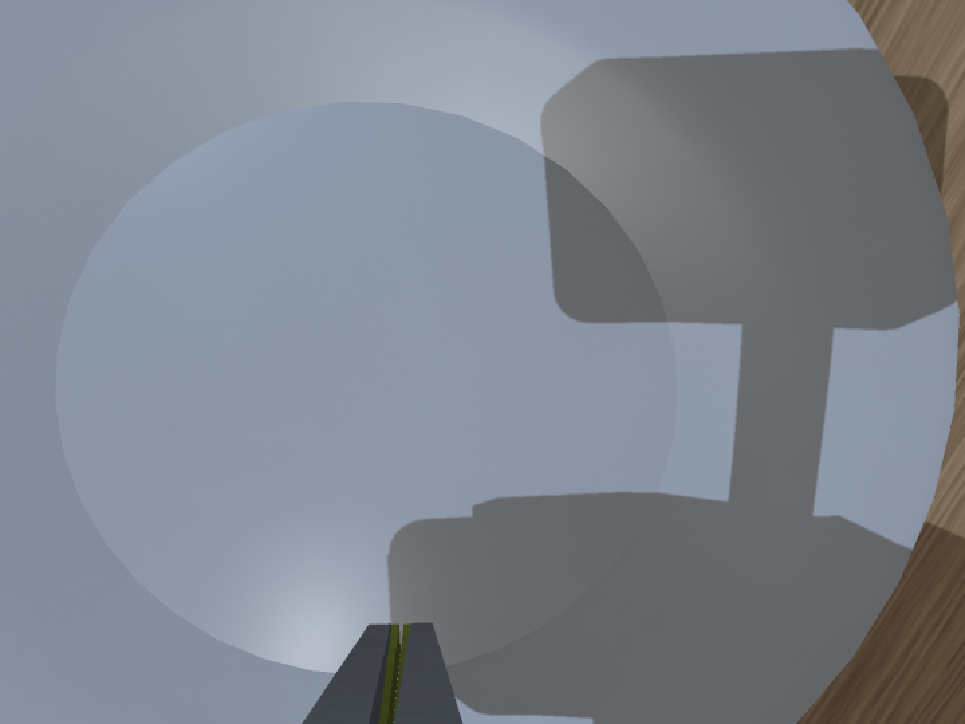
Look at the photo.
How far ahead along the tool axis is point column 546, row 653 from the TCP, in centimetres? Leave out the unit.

4.3

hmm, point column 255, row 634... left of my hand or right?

left

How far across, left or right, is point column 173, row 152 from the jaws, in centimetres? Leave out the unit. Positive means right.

-3.8

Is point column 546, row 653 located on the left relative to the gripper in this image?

no

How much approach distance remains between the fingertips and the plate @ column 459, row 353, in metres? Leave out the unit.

0.045

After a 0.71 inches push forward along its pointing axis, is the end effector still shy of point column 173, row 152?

yes

